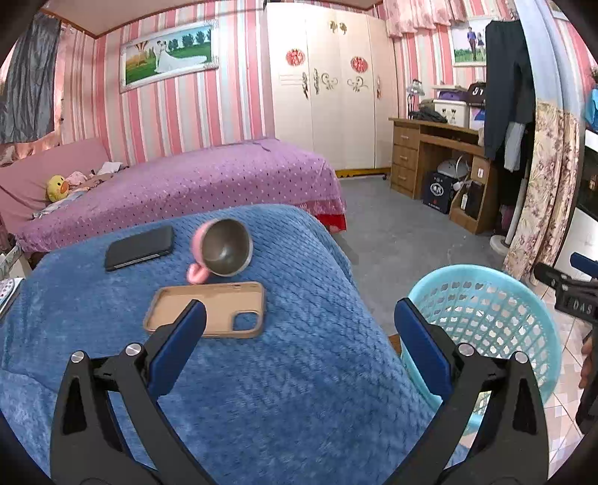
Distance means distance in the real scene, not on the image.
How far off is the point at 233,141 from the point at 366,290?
246.4cm

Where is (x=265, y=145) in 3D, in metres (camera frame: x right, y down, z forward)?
(-0.266, -0.732, 1.717)

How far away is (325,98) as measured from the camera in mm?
2136

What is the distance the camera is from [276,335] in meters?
0.22

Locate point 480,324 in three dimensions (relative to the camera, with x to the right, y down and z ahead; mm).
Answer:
(308, 147, 281)

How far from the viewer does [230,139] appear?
8.578 ft

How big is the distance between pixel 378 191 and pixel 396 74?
5.463 ft

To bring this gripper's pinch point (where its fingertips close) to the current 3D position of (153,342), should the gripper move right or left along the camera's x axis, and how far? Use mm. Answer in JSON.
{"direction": "left", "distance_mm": 55}

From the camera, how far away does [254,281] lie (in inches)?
11.20

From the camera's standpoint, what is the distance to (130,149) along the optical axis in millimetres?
2224

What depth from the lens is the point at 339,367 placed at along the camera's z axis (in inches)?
7.02

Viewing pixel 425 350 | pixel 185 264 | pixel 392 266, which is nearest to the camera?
pixel 425 350

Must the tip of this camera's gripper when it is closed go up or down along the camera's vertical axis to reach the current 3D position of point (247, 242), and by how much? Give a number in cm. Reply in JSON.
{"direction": "up", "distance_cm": 2.8}

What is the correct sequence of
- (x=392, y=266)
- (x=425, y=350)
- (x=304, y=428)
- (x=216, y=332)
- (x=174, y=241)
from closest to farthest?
1. (x=425, y=350)
2. (x=304, y=428)
3. (x=216, y=332)
4. (x=174, y=241)
5. (x=392, y=266)

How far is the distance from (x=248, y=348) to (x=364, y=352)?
0.11 m

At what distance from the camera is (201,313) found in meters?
0.10

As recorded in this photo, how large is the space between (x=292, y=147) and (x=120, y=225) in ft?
3.62

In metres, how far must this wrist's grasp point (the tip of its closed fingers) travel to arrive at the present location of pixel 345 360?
0.10

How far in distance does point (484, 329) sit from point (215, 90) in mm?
3093

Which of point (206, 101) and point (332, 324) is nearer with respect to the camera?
point (332, 324)

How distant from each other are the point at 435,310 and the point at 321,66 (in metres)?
2.54

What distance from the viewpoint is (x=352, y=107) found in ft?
7.39

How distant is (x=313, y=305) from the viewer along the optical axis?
0.25 m

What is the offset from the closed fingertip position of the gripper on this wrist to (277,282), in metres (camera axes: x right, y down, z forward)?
(-0.026, 0.020, 0.150)

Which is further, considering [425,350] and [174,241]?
[174,241]

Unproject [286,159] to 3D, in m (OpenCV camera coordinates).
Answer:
(-0.061, -0.379, 1.075)

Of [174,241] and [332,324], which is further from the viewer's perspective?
[174,241]
